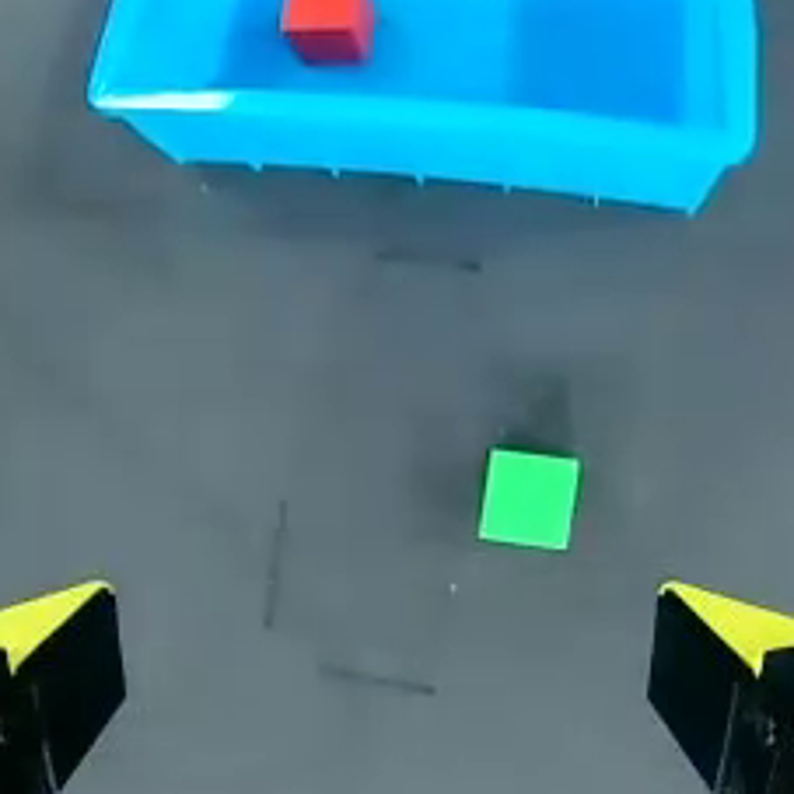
> check: width of the green cube at (533, 491) < 20 mm? (Y/N)
N
